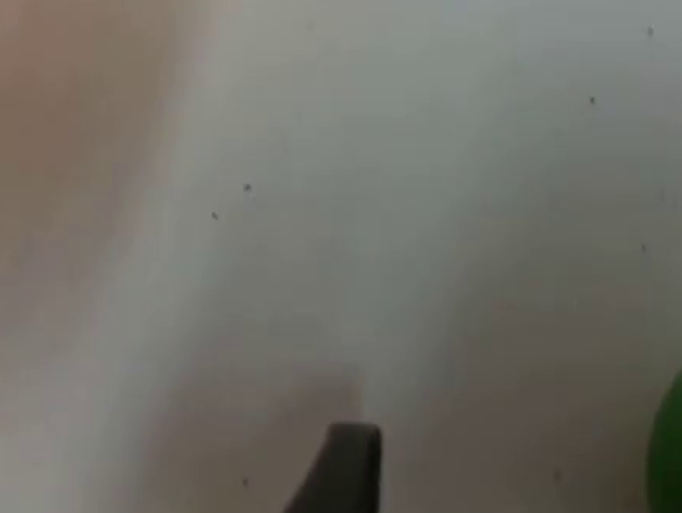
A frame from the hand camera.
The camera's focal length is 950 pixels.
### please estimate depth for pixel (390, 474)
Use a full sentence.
Measured from the camera, pixel (390, 474) is 14.6 cm away.

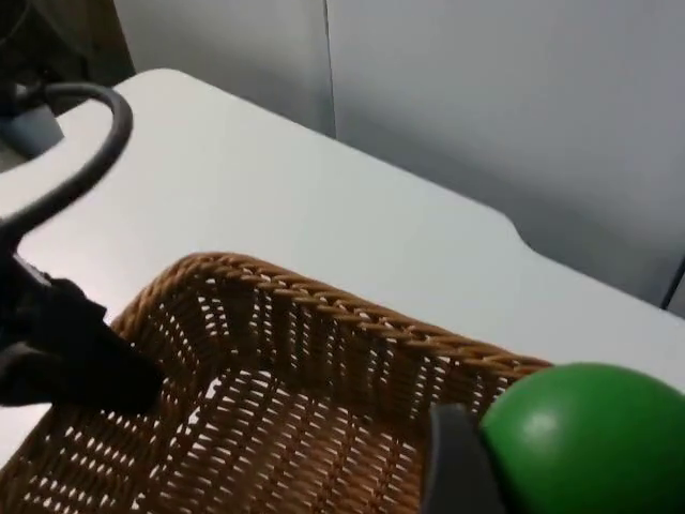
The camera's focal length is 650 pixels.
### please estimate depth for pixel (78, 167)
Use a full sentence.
Measured from the camera, pixel (78, 167) is 64.3 cm away.

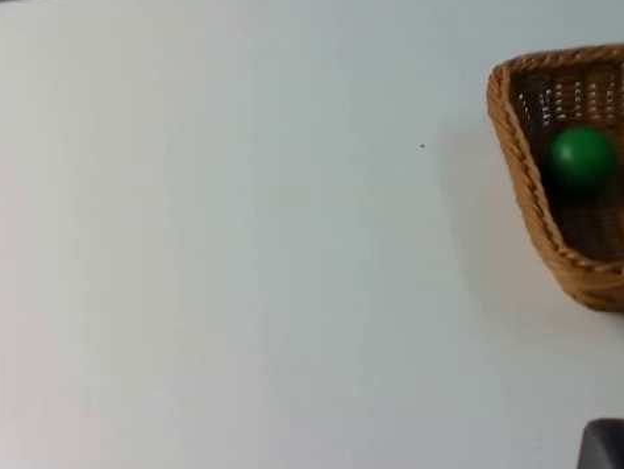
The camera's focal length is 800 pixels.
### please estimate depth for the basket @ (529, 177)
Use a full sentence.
Measured from the camera, the basket @ (529, 177) is 46.6 cm away.

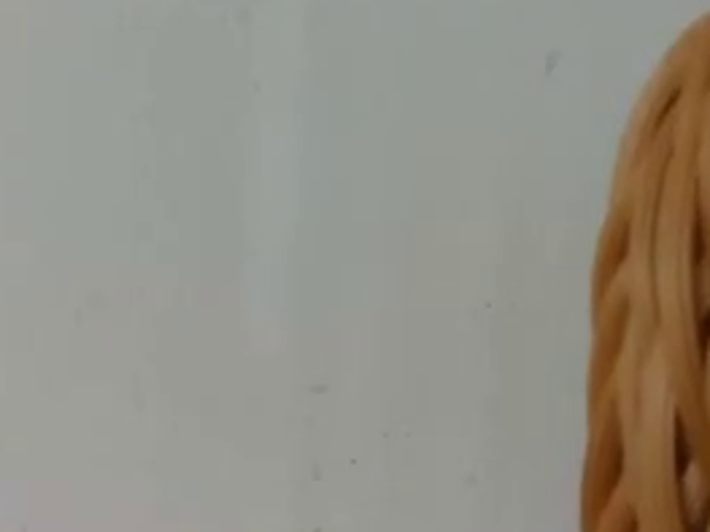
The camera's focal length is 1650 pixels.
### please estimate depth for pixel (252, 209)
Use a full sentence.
Measured from the camera, pixel (252, 209) is 19.5 cm away.

